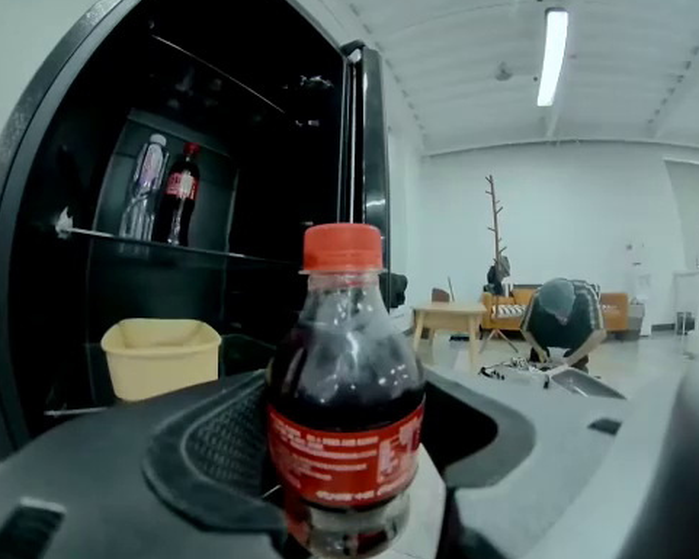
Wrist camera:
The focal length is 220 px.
soda bottle pixel ... (346,405)
the spot at (441,272) z-depth ... 10.1 feet
shallower of the spot at (159,341) and the spot at (365,450) ... The spot at (365,450)
